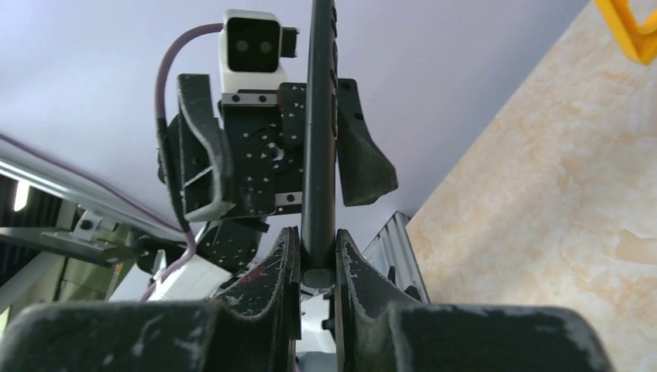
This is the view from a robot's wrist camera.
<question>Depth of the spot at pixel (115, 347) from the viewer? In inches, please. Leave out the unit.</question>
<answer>1.2</answer>
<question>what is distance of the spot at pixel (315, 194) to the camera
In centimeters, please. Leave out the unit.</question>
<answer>13.3</answer>
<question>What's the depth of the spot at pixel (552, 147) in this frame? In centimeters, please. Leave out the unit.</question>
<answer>43.2</answer>
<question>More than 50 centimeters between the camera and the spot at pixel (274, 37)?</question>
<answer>no</answer>
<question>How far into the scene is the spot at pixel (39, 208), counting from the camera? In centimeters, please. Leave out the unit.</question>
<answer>319.0</answer>
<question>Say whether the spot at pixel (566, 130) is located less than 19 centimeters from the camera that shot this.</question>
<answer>no</answer>
